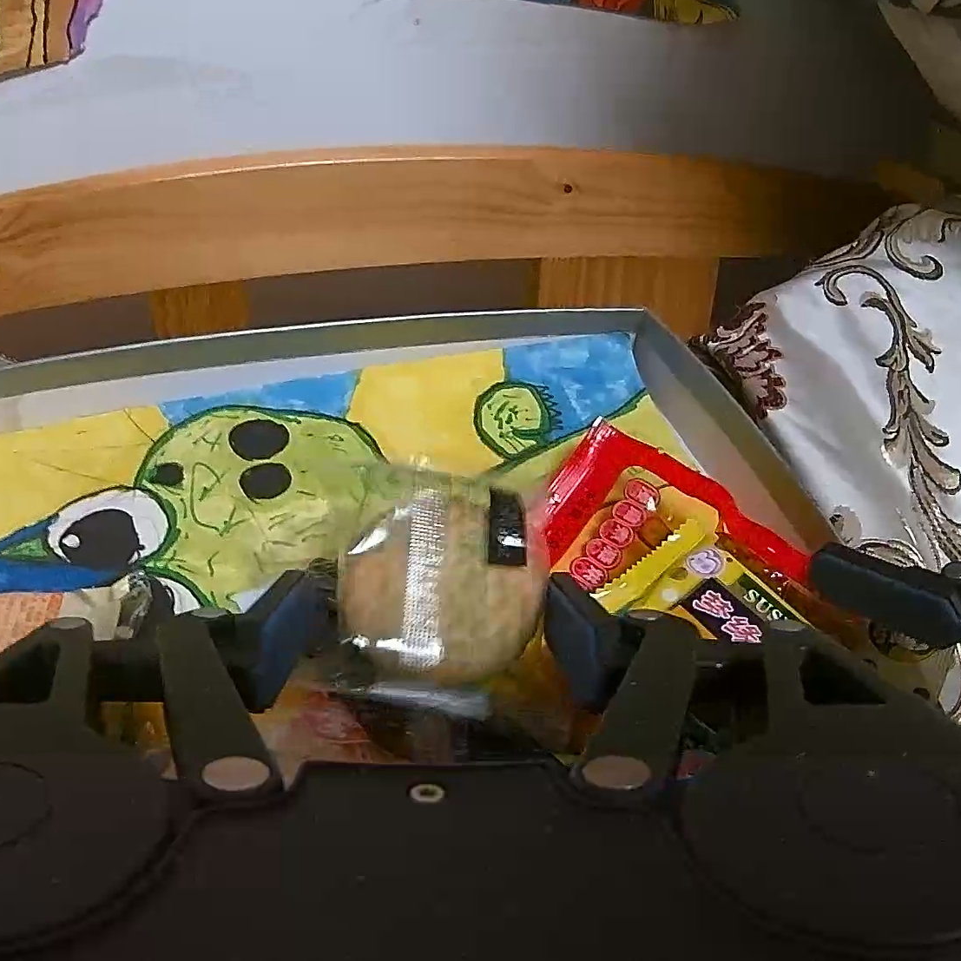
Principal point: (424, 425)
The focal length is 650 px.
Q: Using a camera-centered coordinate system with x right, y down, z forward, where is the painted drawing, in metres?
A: (-0.084, 0.018, 0.245)
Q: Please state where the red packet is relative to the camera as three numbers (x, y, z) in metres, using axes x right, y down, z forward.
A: (0.075, 0.032, 0.222)
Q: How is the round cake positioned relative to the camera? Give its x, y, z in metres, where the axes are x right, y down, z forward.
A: (0.003, 0.034, 0.128)
